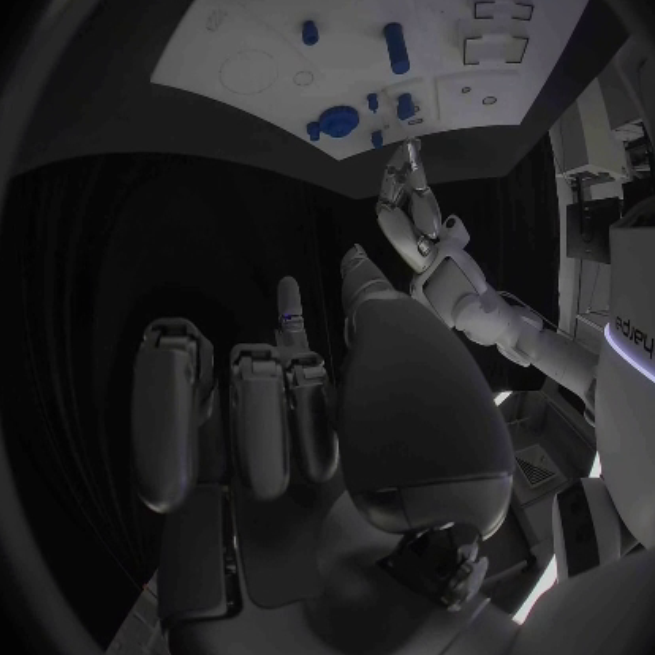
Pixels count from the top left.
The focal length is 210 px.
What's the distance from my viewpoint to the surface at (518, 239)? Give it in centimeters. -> I'd say 96.7 cm.
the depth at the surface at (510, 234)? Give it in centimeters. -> It's about 98.0 cm away.
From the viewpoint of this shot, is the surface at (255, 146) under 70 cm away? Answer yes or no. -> yes
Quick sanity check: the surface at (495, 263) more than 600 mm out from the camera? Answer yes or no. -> yes
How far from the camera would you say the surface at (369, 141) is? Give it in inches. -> Depth: 13.7 in.
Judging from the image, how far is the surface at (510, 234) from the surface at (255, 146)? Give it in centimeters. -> Looks like 145.7 cm.
